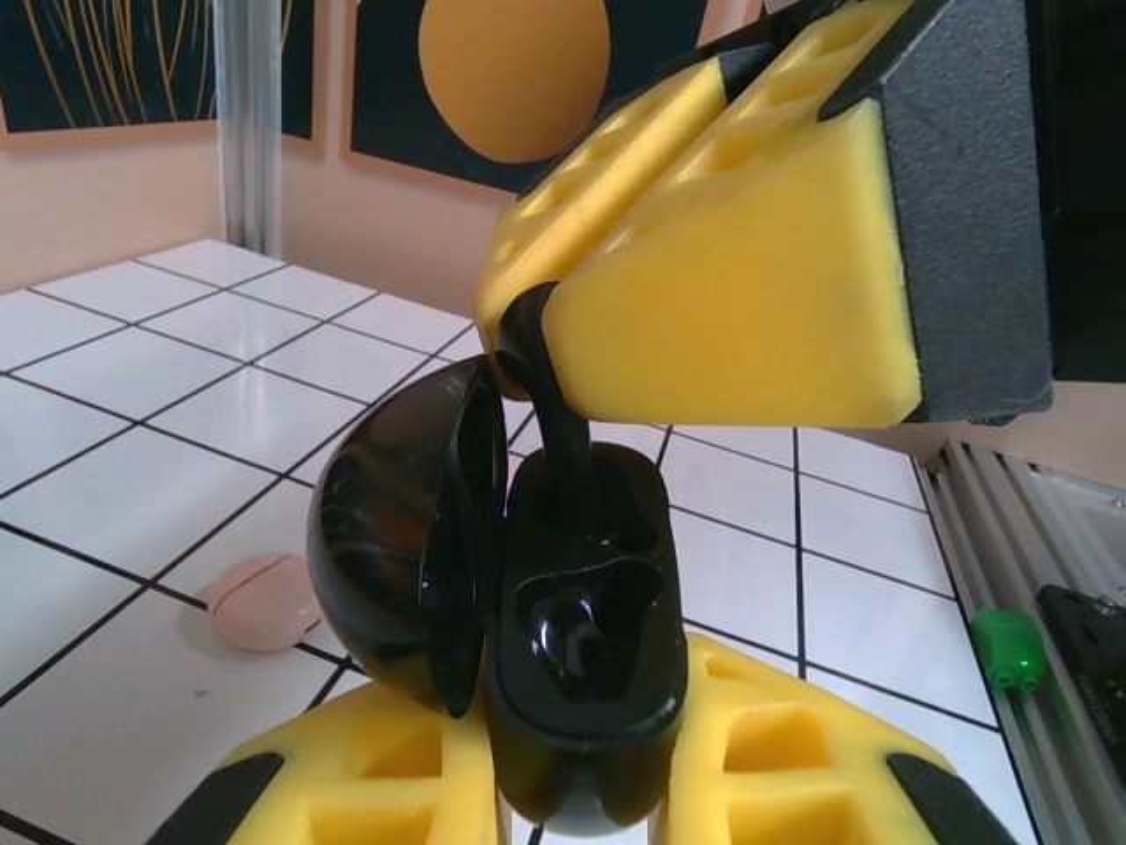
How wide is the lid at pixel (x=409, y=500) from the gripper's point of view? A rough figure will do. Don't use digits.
two centimetres
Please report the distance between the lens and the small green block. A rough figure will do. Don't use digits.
thirty-nine centimetres
